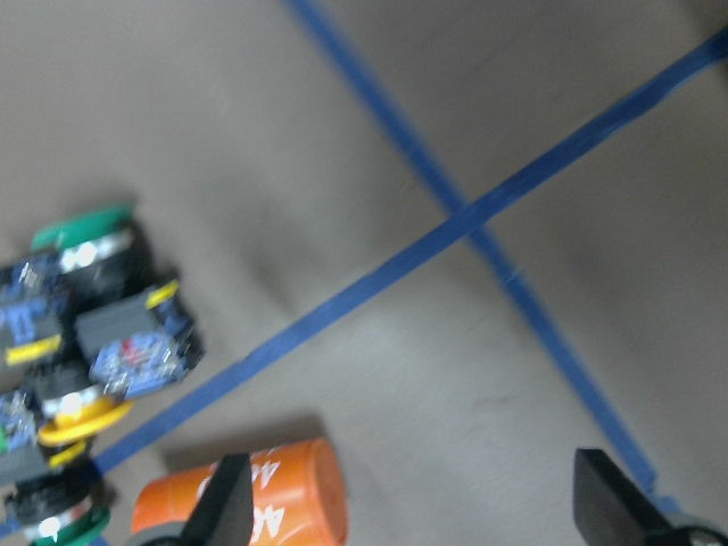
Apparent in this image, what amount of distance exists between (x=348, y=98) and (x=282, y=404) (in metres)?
0.140

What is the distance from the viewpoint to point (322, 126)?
22.4cm

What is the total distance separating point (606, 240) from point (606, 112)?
0.174 feet

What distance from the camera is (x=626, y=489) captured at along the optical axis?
0.121m

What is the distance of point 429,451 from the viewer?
0.247 metres

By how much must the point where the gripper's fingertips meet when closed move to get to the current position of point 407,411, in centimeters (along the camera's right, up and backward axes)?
(0.6, -0.5, -8.4)

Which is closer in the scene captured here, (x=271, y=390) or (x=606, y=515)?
(x=606, y=515)

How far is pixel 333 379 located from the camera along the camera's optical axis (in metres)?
0.243

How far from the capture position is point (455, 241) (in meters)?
0.229

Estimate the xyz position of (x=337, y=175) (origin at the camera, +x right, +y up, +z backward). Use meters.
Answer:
(-0.013, 0.043, -0.227)

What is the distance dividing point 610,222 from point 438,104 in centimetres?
8.8

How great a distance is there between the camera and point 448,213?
0.227 m

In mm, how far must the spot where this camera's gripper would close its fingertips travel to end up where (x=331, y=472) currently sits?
86

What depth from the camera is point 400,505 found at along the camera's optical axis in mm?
252

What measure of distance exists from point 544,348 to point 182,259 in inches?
6.56

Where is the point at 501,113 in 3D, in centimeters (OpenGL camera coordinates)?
(5.6, 6.7, -21.9)

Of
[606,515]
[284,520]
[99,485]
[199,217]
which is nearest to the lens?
[606,515]

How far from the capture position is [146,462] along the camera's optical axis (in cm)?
25.5

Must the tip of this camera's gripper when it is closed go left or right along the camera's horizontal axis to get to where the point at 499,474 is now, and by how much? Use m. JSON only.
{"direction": "right", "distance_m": 0.050}

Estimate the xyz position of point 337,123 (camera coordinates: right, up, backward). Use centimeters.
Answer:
(-1.3, 6.4, -22.3)

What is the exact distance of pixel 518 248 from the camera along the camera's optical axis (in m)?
0.228

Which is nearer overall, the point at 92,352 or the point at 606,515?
the point at 606,515

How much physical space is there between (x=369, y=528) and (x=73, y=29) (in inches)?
10.28

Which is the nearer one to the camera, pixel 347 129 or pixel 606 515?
pixel 606 515

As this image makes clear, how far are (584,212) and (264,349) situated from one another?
15.3cm

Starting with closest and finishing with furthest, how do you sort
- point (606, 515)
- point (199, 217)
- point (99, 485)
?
point (606, 515) < point (199, 217) < point (99, 485)

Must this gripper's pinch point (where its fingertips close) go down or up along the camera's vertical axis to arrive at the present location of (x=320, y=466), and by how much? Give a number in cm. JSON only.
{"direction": "down", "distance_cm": 2.4}
